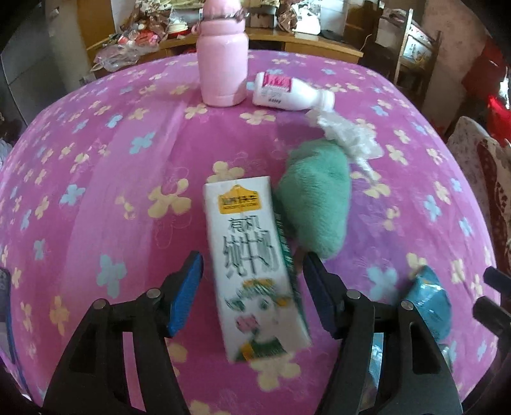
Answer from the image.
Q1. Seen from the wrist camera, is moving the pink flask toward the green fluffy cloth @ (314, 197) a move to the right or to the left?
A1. right

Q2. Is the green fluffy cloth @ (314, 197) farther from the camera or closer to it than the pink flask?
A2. closer

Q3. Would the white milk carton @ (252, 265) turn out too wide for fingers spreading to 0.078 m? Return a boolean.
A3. false

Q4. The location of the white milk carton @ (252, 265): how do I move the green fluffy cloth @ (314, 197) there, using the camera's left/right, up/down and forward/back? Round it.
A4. 0.04 m left, 0.04 m down, 0.01 m back

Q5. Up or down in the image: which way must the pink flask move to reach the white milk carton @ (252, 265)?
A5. down

